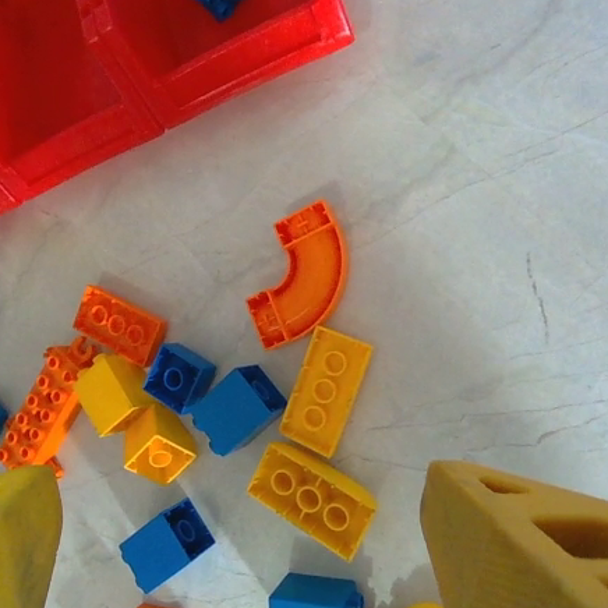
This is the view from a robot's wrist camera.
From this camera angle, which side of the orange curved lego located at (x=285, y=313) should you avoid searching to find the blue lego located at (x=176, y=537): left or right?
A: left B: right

B

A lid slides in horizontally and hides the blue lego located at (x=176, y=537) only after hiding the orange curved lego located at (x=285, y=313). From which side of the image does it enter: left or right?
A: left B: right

B

